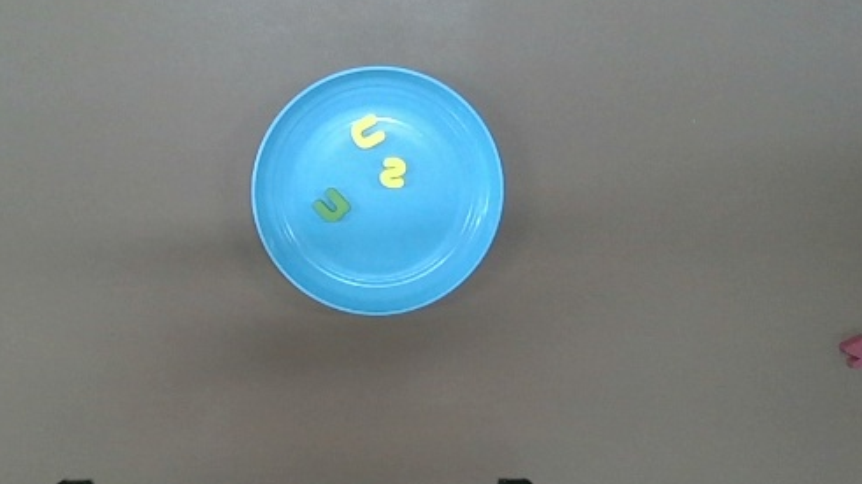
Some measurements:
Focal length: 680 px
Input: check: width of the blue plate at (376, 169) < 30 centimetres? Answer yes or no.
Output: yes
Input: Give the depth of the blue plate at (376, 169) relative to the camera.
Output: approx. 55 centimetres
